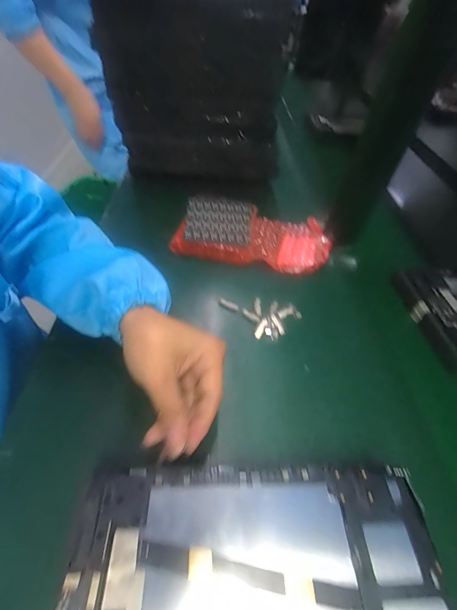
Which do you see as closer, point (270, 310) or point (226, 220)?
point (270, 310)

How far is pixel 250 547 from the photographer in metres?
0.19

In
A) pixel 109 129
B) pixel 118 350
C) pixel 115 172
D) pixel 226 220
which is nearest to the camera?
pixel 118 350

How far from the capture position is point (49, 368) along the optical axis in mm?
304

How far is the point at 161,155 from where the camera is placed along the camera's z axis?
0.44 meters

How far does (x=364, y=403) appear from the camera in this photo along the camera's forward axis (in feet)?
0.93

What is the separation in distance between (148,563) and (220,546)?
0.05 meters

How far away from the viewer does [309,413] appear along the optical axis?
0.881 ft

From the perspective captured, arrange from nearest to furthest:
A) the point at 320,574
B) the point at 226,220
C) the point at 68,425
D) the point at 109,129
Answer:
the point at 320,574, the point at 68,425, the point at 226,220, the point at 109,129

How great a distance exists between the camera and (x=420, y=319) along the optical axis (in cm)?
35.0

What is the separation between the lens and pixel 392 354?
0.33 m

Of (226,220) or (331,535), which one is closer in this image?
(331,535)

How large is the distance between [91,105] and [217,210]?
748 mm

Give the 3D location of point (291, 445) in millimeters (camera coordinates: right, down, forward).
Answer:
(54, 121, 241)

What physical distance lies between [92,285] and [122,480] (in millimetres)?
149

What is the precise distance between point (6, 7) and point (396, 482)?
1114mm

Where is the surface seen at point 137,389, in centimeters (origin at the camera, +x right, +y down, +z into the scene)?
(-10.5, 9.7, 32.4)

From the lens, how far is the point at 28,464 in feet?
0.86

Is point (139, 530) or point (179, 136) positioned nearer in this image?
point (139, 530)

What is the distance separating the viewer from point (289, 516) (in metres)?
0.20

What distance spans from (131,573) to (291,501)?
0.11m

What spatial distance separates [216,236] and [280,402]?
23.8 centimetres

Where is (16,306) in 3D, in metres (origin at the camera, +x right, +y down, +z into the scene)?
(-0.197, 0.001, 0.260)
